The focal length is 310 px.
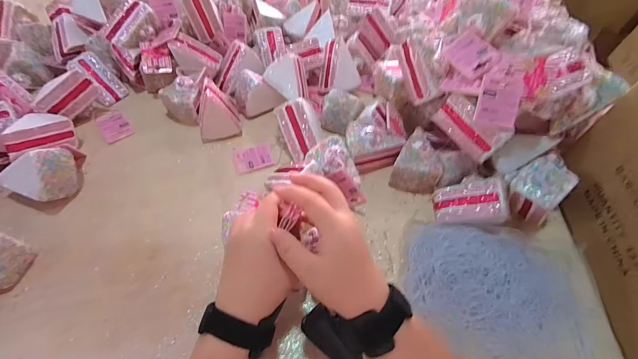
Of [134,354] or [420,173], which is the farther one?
[420,173]

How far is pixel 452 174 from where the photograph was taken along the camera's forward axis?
0.452 m

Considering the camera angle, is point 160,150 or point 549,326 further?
point 160,150

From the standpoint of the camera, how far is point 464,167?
446mm

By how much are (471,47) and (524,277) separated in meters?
0.292

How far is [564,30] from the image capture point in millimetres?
436

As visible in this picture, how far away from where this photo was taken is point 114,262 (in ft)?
1.322

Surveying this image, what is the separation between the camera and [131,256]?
1.333 feet

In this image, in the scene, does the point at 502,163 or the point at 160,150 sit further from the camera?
the point at 160,150

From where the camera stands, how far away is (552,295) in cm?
38.0

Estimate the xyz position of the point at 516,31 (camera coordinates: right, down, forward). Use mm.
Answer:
(271, -204, 431)

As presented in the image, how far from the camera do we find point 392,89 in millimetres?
482

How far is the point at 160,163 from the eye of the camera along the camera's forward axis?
1.603 ft

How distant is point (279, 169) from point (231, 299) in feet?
0.762

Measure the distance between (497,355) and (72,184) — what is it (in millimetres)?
592

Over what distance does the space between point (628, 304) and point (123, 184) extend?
652mm

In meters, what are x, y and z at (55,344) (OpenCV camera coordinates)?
(-0.296, 0.185, 0.353)

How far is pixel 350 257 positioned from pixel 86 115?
1.754ft

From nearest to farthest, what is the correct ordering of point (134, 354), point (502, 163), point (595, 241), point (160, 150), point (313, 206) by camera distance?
point (313, 206), point (134, 354), point (595, 241), point (502, 163), point (160, 150)

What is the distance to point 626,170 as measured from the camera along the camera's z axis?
1.170 ft

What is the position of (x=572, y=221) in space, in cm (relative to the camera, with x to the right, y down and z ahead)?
(34.8, 5.7, 43.1)

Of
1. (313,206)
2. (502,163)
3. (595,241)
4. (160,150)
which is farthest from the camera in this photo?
(160,150)

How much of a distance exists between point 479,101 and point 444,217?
0.159 meters
